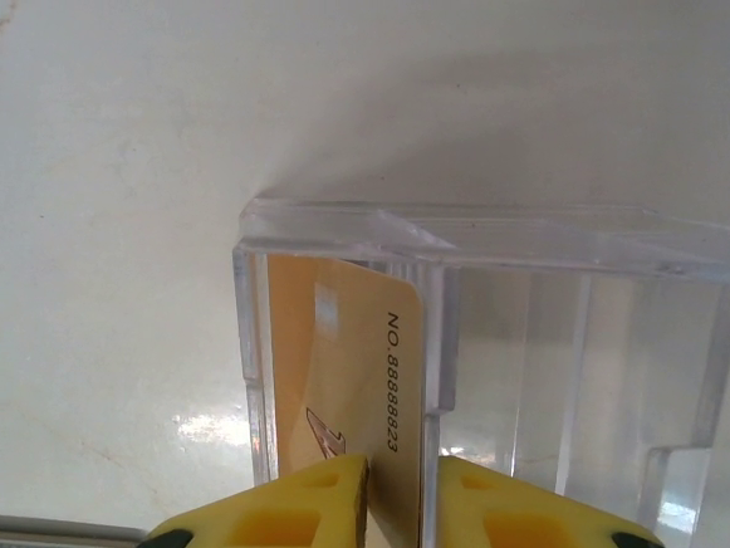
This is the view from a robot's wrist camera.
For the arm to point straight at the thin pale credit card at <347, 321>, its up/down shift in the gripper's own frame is 3 cm up.
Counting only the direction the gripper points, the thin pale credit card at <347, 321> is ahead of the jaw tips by 1 cm.
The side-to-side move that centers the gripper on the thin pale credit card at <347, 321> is 1 cm to the left.
